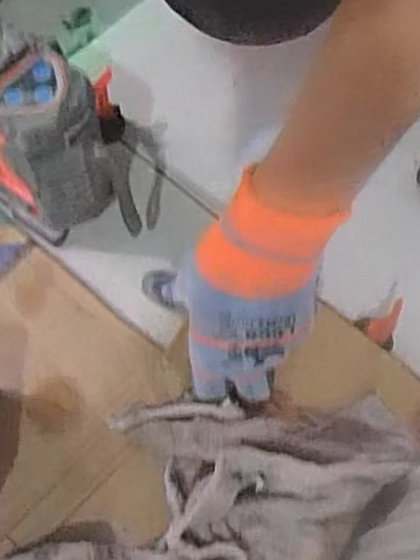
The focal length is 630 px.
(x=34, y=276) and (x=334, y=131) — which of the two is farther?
(x=34, y=276)

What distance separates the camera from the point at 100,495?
0.387 metres

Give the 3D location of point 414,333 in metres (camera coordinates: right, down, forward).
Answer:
(0.146, 0.040, 0.464)

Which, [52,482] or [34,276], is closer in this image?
[52,482]

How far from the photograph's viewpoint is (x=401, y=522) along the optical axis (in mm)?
347

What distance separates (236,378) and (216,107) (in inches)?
8.64

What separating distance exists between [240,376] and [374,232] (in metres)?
0.177

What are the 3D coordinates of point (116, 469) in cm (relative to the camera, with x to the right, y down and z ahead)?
(-6.0, 12.3, 39.5)

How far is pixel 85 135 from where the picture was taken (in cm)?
38.6

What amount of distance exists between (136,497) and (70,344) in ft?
0.366

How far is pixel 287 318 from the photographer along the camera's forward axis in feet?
1.251

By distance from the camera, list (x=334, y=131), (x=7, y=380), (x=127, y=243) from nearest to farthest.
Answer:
(x=334, y=131)
(x=7, y=380)
(x=127, y=243)

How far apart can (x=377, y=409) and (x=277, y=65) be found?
258 mm

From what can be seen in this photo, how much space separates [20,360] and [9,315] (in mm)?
34

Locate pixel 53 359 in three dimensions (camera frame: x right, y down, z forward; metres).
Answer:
(-0.106, 0.054, 0.418)

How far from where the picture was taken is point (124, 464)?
15.63 inches

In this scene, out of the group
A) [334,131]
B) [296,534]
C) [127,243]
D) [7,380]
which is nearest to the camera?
[334,131]

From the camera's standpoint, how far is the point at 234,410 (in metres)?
0.389

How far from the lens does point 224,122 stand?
498 mm

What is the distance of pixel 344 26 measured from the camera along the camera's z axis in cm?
31.6

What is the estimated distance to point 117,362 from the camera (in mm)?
421

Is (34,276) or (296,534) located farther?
(34,276)

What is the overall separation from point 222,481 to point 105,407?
0.353 feet
